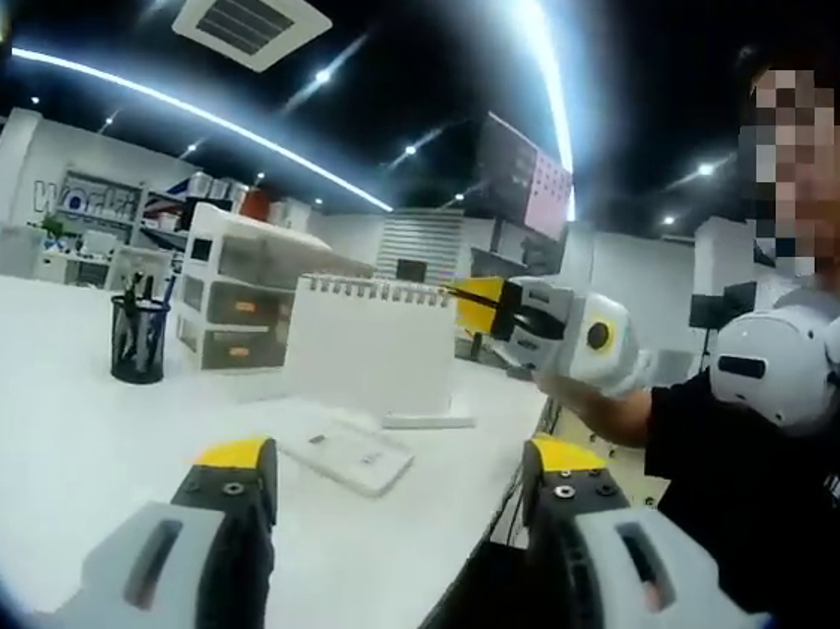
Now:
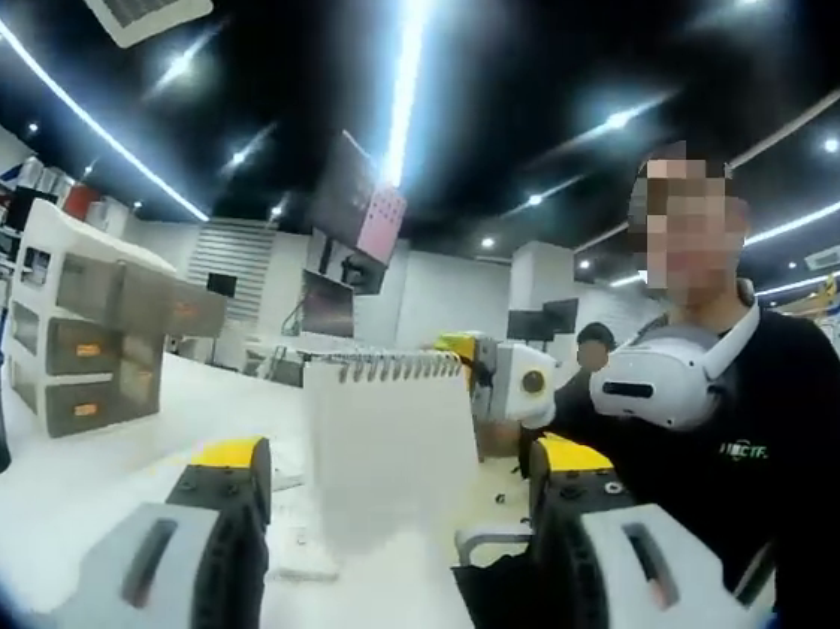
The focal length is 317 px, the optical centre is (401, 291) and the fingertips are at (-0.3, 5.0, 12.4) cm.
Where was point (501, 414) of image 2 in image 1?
[567, 370]
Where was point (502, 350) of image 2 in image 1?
[578, 301]
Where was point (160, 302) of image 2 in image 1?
[308, 269]
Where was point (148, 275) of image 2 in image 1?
[297, 249]
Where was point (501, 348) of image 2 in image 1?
[577, 300]
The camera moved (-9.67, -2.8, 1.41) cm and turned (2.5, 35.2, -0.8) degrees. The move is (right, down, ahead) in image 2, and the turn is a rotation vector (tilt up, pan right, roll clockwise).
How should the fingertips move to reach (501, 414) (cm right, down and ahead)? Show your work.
In image 1: (567, 370)
Lens distortion: too large to triangulate
Depth ≈ 27.6 cm
Right of the camera ≈ 9.6 cm
Down from the camera ≈ 11.7 cm
Offset = (right, down, depth) − fingertips = (9.6, 11.7, 27.6) − (-0.3, 5.0, 12.4) = (9.9, 6.7, 15.2) cm
Would closing now pinch that exact spot? no
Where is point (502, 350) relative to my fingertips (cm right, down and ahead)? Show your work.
In image 1: (578, 301)
Lens distortion: too large to triangulate
Depth ≈ 29.8 cm
Right of the camera ≈ 10.0 cm
Down from the camera ≈ 5.8 cm
Offset = (right, down, depth) − fingertips = (10.0, 5.8, 29.8) − (-0.3, 5.0, 12.4) = (10.3, 0.8, 17.4) cm
Would closing now pinch that exact spot? no
